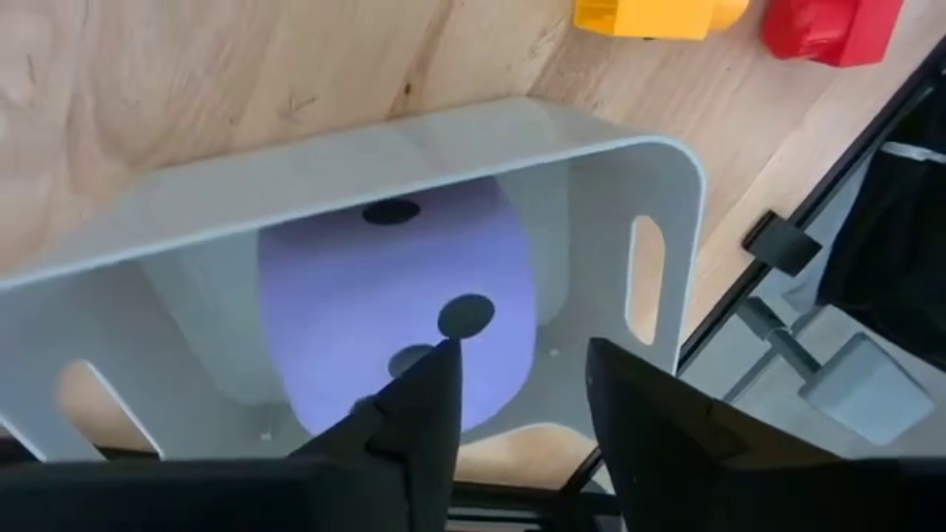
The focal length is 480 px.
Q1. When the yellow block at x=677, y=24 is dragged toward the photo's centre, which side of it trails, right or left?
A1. right

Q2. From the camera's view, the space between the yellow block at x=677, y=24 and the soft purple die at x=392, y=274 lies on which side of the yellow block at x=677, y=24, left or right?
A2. left

